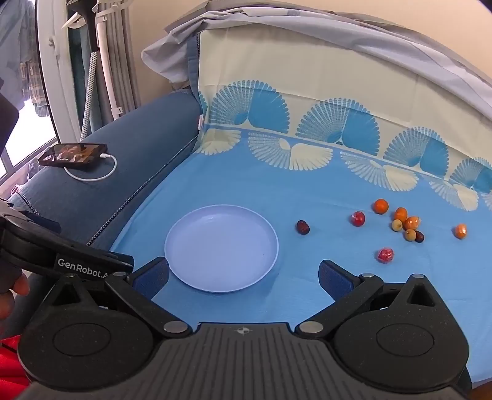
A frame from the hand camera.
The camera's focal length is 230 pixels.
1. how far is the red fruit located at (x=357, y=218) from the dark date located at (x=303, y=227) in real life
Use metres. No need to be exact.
0.12 m
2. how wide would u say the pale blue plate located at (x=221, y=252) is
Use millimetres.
196 mm
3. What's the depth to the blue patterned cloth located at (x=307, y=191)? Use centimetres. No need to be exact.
54 cm
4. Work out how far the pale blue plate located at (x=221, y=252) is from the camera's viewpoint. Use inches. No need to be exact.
16 in
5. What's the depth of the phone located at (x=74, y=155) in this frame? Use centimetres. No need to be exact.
35 cm
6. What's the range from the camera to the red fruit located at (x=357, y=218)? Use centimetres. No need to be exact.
44 cm
